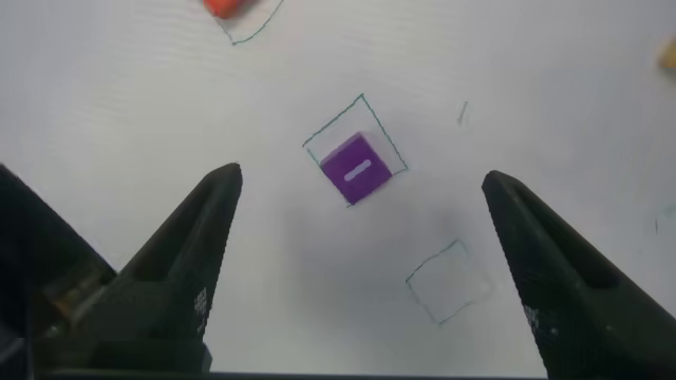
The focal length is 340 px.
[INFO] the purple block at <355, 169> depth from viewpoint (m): 0.195
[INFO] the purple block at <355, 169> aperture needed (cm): 2.9
